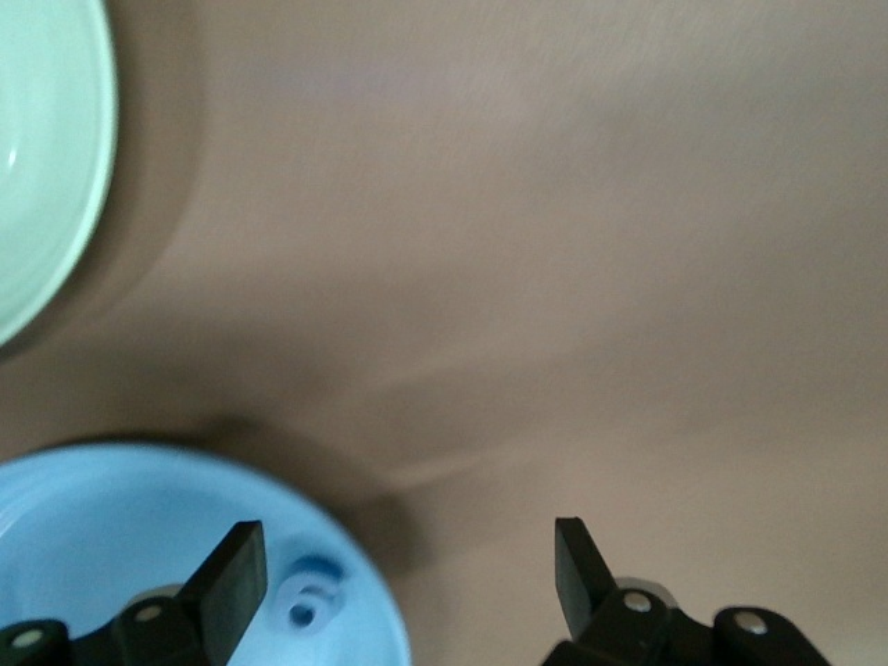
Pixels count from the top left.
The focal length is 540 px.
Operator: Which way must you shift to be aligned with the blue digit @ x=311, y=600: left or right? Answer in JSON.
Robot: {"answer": "left"}
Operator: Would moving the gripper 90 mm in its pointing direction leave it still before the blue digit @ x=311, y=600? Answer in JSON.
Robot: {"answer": false}
